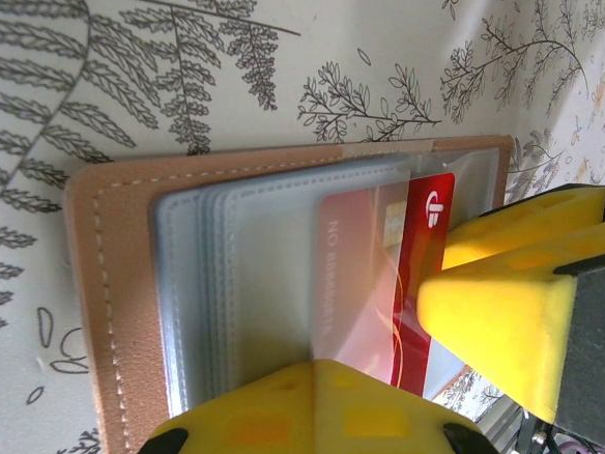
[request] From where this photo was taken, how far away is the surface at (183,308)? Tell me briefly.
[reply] Approximately 7.0 cm.
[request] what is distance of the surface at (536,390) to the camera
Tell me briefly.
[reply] I'd estimate 9.0 cm.
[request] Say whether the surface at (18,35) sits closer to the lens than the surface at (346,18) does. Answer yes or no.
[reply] yes
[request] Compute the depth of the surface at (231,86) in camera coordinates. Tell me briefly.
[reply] The surface at (231,86) sits about 7.6 cm away.
